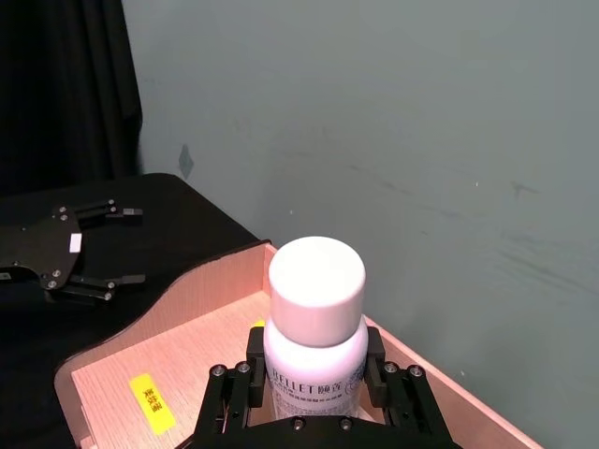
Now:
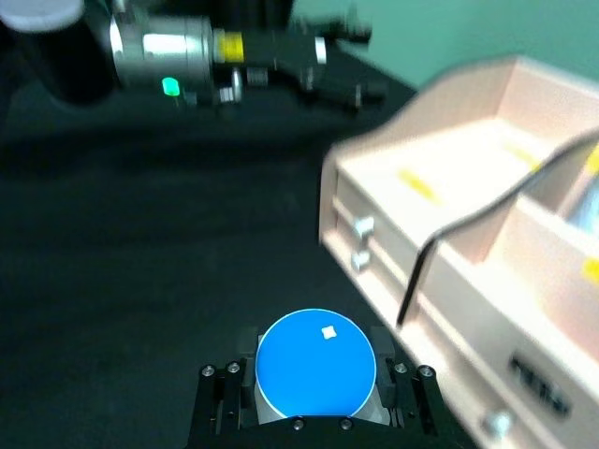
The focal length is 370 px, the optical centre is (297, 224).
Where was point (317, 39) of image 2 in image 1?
[73, 230]
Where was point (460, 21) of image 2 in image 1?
[261, 175]
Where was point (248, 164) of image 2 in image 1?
[25, 342]
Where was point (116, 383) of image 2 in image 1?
out of view
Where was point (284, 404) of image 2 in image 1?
out of view
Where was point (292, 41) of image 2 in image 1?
[42, 235]
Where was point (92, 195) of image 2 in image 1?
out of view
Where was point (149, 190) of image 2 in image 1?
out of view
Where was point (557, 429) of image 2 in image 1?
out of view
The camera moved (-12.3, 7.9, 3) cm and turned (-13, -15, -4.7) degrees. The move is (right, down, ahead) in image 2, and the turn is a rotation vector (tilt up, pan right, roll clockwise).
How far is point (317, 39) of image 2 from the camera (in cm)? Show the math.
In image 1: (73, 230)
Lens distortion: small
Corrected for the turn = (73, 230) rotated by (13, 15, 4.7) degrees = (189, 135)
Disparity in x = 189 - 317 = -128 px
Pixels from centre = 189 - 297 = -108 px
Depth = (focal length * move right - pixels from centre * move ahead) / disparity = (370 * (-12.3) - (-108) * 3) / (-128) = (-4551 - (-324)) / (-128) = -4227 / (-128) = 33.0 cm
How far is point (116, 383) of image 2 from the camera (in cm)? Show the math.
In image 1: out of view, so can't triangulate
Depth ~ 24.0 cm
